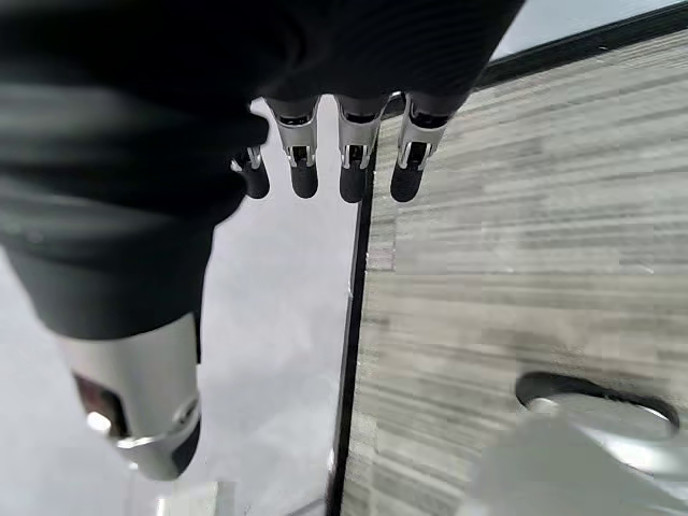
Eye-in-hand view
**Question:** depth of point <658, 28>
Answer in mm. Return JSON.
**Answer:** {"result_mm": 530}

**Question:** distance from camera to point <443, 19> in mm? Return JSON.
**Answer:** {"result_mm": 64}

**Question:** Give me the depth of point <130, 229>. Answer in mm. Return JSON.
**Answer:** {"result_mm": 54}

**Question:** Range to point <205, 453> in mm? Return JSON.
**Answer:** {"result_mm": 512}

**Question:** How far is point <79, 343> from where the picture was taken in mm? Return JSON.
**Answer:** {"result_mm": 62}

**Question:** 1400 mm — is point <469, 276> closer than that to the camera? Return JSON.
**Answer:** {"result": true}

